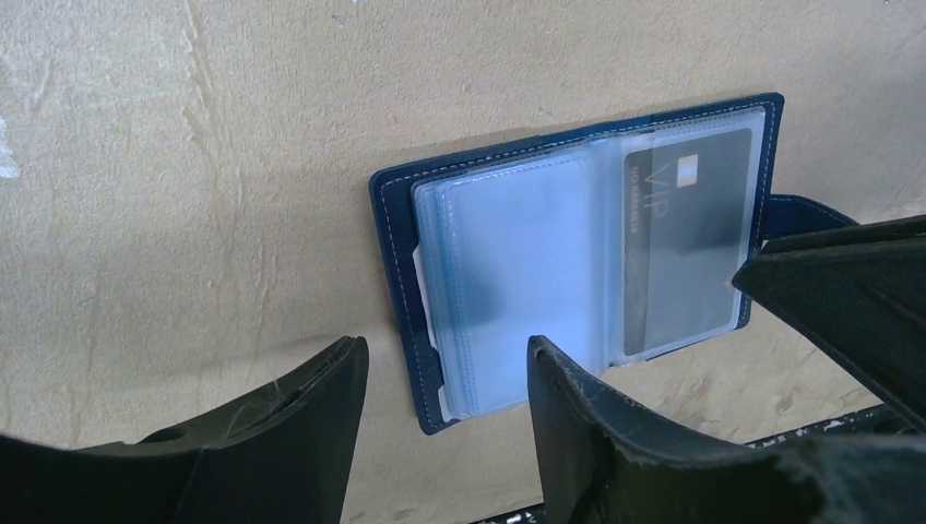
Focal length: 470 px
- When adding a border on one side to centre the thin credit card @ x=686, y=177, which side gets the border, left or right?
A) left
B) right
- B)
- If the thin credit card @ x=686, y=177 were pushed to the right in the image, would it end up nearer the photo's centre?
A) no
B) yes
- A)
